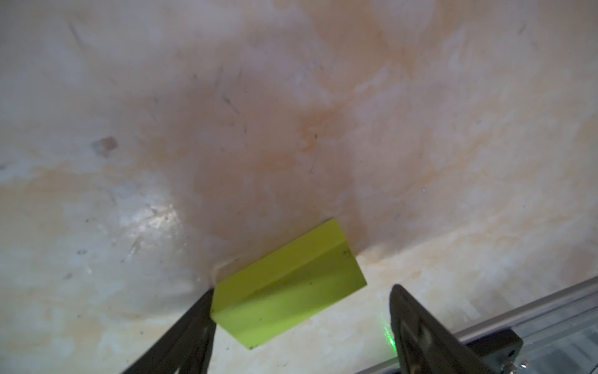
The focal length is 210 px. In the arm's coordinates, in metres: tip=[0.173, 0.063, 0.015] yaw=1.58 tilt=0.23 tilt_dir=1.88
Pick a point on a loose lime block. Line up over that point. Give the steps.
Loose lime block: pixel (287, 292)
Going straight down, the gripper lands at: (301, 304)
Gap right in the image ≈ -0.006 m
Gap up in the image ≈ 0.010 m
Image right, in the arm's axes = (cos(yaw), sin(yaw)) = (cos(1.58), sin(1.58)) = (-0.009, 1.000)
Image up, in the arm's axes = (-sin(yaw), cos(yaw)) = (-1.000, -0.009)
Move = gap right × image right + gap up × image up = -0.006 × (-0.009, 1.000) + 0.010 × (-1.000, -0.009) = (-0.010, -0.006) m
Target = tip + move = (0.173, 0.063) + (-0.010, -0.006) = (0.163, 0.057) m
Length of the move = √((-0.010)² + (-0.006)²) = 0.012 m
Lined up before moving (within 0.02 m)? 0.012 < 0.02, so yes
